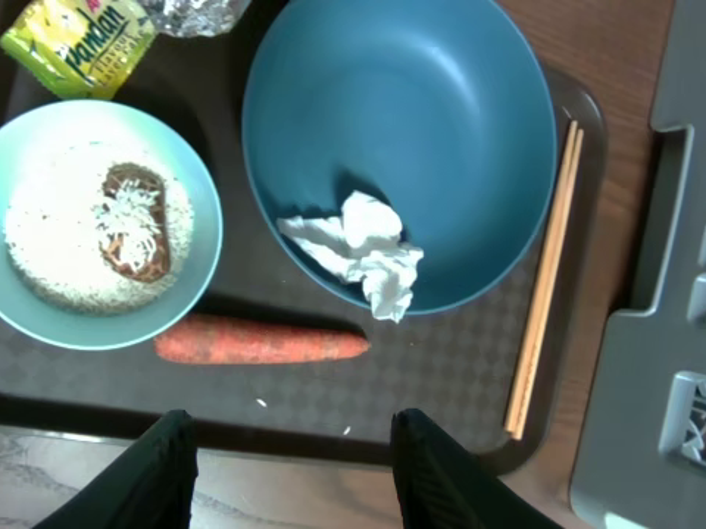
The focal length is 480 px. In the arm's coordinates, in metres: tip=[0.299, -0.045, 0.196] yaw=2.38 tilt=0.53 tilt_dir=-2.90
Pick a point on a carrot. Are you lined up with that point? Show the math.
Carrot: pixel (211, 340)
Spot straight below the gripper: (195, 319)
Gap right in the picture: about 0.008 m
Gap up in the picture: about -0.012 m
Picture right, in the arm's axes = (cos(yaw), sin(yaw)) = (cos(2.38), sin(2.38)) = (-0.724, 0.690)
Picture up, in the arm's axes = (-sin(yaw), cos(yaw)) = (-0.690, -0.724)
Move = gap right * picture right + gap up * picture up = 0.008 * (-0.724, 0.690) + (-0.012) * (-0.690, -0.724) = (0.002, 0.014) m
Goal = tip + move = (0.299, -0.045) + (0.002, 0.014) = (0.301, -0.031) m
Distance to move = sqrt(0.002^2 + 0.014^2) = 0.014 m
Lined up (within 0.02 m)? 0.014 < 0.02, so yes
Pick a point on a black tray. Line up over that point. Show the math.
Black tray: pixel (309, 410)
Spot straight below the gripper: (195, 319)
Gap right in the picture: about 0.078 m
Gap up in the picture: about -0.066 m
Picture right, in the arm's axes = (cos(yaw), sin(yaw)) = (cos(2.38), sin(2.38)) = (-0.724, 0.690)
Picture up, in the arm's axes = (-sin(yaw), cos(yaw)) = (-0.690, -0.724)
Move = gap right * picture right + gap up * picture up = 0.078 * (-0.724, 0.690) + (-0.066) * (-0.690, -0.724) = (-0.011, 0.102) m
Goal = tip + move = (0.299, -0.045) + (-0.011, 0.102) = (0.288, 0.057) m
Distance to move = sqrt((-0.011)^2 + 0.102^2) = 0.103 m
Lined up to begin with (within 0.02 m)? 0.103 >= 0.02, so no
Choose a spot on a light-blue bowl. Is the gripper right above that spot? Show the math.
Light-blue bowl: pixel (83, 122)
Spot straight below the gripper: (195, 319)
Gap right in the picture: about -0.058 m
Gap up in the picture: about 0.101 m
Picture right, in the arm's axes = (cos(yaw), sin(yaw)) = (cos(2.38), sin(2.38)) = (-0.724, 0.690)
Picture up, in the arm's axes = (-sin(yaw), cos(yaw)) = (-0.690, -0.724)
Move = gap right * picture right + gap up * picture up = -0.058 * (-0.724, 0.690) + 0.101 * (-0.690, -0.724) = (-0.028, -0.113) m
Goal = tip + move = (0.299, -0.045) + (-0.028, -0.113) = (0.271, -0.158) m
Distance to move = sqrt((-0.028)^2 + (-0.113)^2) = 0.116 m
Lined up (within 0.02 m)? 0.116 >= 0.02, so no
